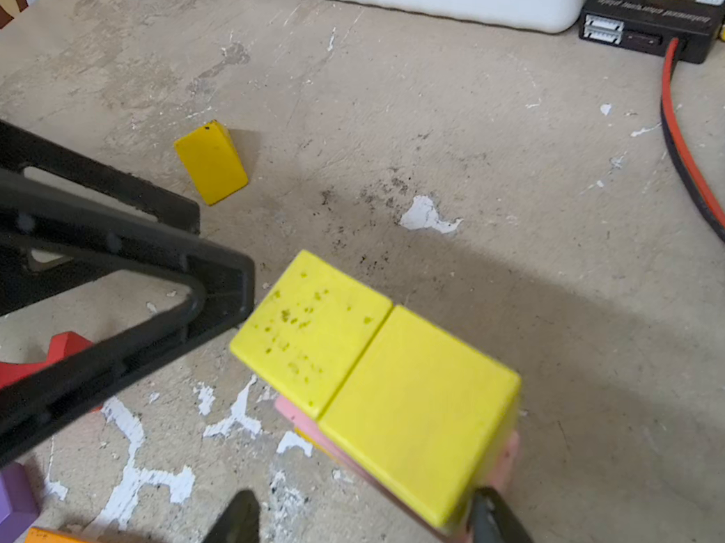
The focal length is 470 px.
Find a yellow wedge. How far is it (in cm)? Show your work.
Position in the image: (211, 170)
Opposite edges: (189, 175), (236, 150)
Size in pixels = sqrt((236 - 189)^2 + (175 - 150)^2) = 53 px
Real size: about 3.2 cm
Distance = focal length * real size / size in pixels = 470 * 3.2 / 53 = 28.4 cm
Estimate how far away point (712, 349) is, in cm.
17.9
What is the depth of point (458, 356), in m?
0.09
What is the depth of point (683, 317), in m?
0.19
